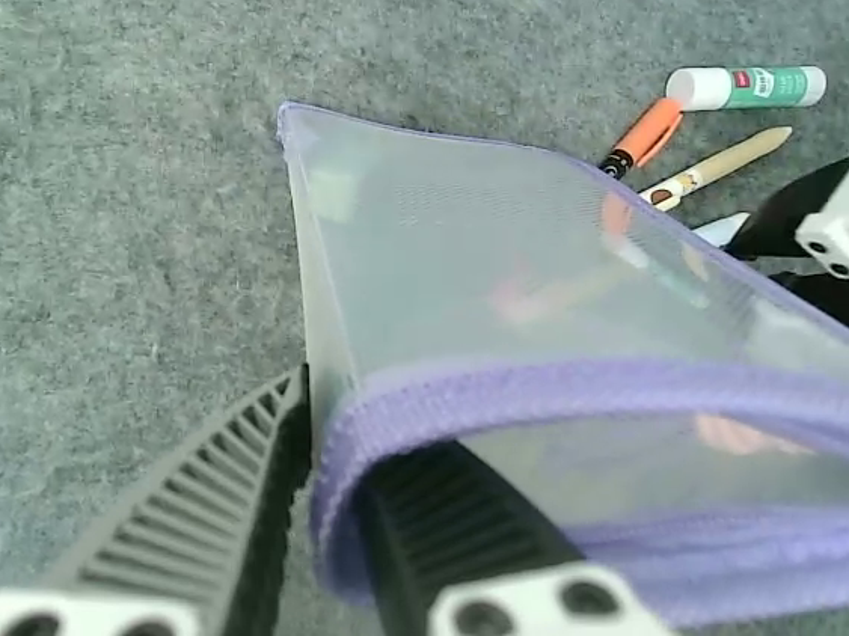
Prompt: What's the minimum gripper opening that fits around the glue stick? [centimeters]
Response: 1.8 cm

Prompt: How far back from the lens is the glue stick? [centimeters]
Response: 32.1 cm

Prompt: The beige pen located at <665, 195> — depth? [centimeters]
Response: 31.6 cm

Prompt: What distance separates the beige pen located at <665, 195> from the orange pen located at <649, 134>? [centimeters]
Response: 2.9 cm

